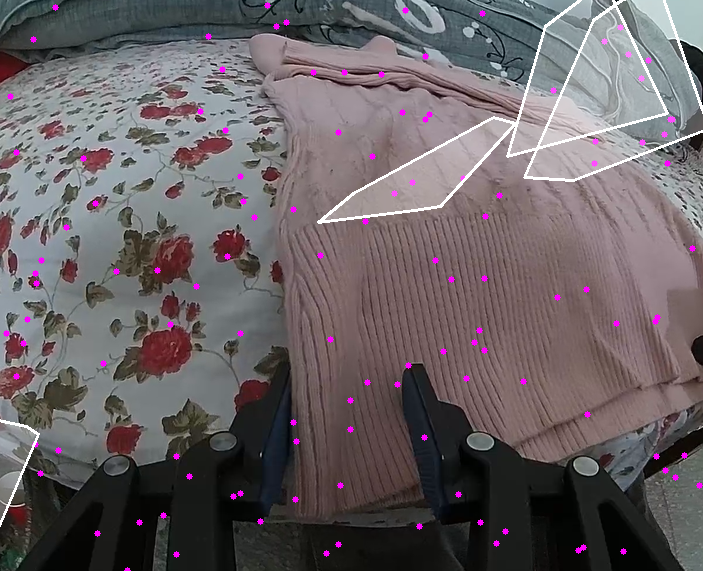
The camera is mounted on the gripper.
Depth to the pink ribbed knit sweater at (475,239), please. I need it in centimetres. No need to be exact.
15 centimetres

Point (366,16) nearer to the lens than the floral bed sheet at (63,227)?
no

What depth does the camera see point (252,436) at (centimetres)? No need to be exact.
8 centimetres

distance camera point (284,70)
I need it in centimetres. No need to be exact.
26 centimetres

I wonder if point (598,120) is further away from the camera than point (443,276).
yes

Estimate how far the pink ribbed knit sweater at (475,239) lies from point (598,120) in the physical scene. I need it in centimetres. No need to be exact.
66 centimetres

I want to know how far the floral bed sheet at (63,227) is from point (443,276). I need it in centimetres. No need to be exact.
17 centimetres

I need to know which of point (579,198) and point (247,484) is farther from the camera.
point (579,198)

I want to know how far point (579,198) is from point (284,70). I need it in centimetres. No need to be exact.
24 centimetres

